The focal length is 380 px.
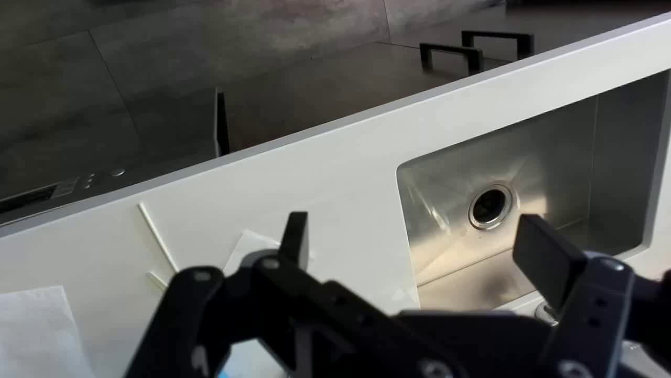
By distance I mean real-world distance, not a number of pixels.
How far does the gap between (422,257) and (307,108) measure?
0.45 m

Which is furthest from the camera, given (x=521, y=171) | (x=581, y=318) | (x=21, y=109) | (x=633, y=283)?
(x=21, y=109)

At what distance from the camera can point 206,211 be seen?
0.54m

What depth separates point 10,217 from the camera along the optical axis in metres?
0.55

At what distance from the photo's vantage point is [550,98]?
625mm

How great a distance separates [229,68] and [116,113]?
1.351 feet

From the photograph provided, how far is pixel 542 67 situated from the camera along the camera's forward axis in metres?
0.60

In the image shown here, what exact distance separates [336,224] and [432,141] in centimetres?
19.8

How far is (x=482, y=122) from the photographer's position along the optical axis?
1.992ft

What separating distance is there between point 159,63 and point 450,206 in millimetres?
1047

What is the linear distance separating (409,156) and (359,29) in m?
0.97

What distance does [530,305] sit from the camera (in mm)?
865

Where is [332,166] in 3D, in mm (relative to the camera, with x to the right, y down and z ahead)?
(-8, -35, 567)

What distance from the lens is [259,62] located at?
4.455 feet

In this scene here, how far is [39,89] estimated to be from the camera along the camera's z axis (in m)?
1.24

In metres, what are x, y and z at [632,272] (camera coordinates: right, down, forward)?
(0.086, 0.024, 0.112)

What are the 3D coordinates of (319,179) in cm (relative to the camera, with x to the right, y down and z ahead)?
(-2.7, -1.6, 56.8)

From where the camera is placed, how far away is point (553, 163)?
94.1cm

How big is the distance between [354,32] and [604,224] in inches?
39.43

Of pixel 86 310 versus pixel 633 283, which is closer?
pixel 633 283

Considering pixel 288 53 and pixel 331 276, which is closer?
pixel 331 276

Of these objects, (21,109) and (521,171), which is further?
(21,109)

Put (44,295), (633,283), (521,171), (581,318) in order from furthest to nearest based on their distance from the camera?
1. (521,171)
2. (44,295)
3. (633,283)
4. (581,318)
